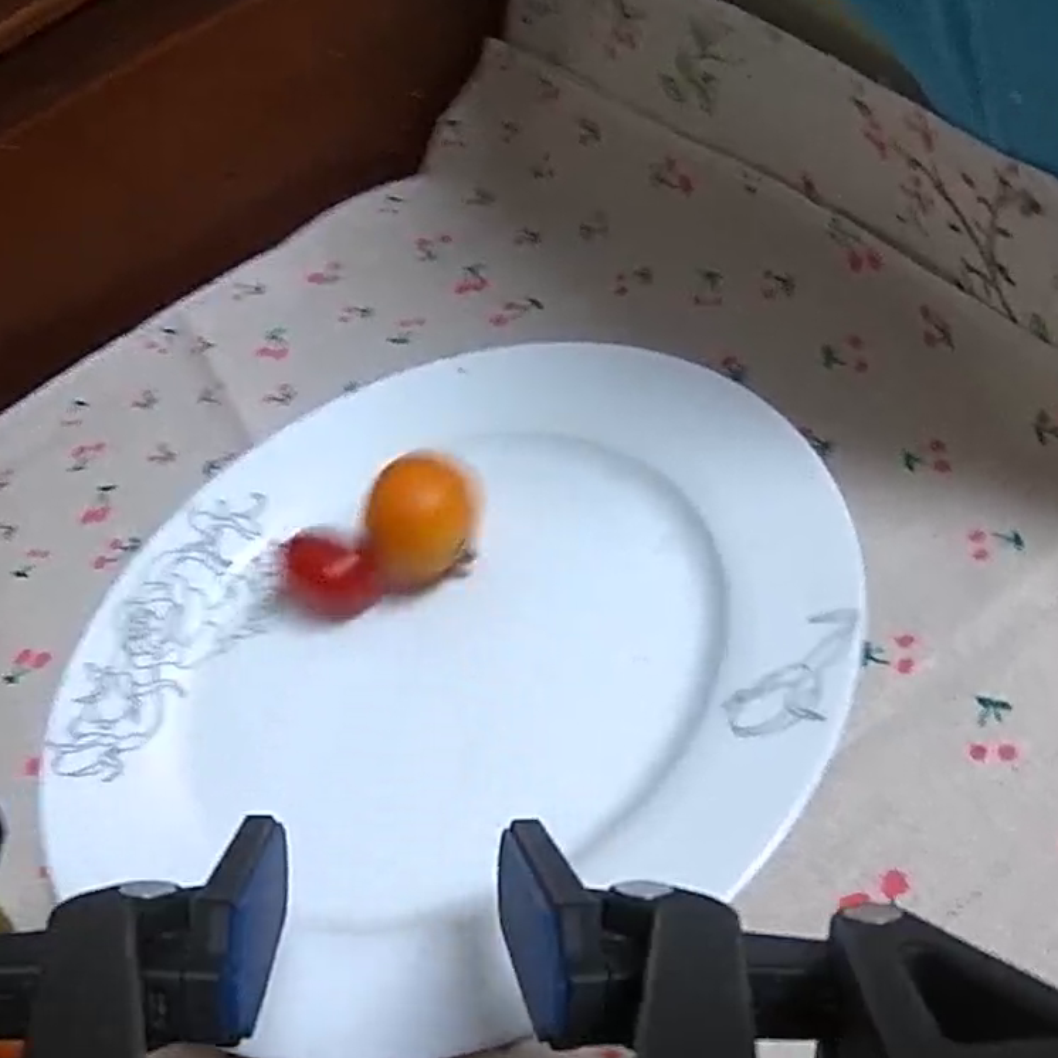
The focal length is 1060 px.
In this picture, the white plate at 646,655 is positioned, with respect to the orange at 424,495, to the right.
The photo shows the red cherry tomato at 329,579, relative to the white plate at 646,655, on the left.
Vertical direction of the orange at 424,495 from the white plate at 646,655 in the frame: up
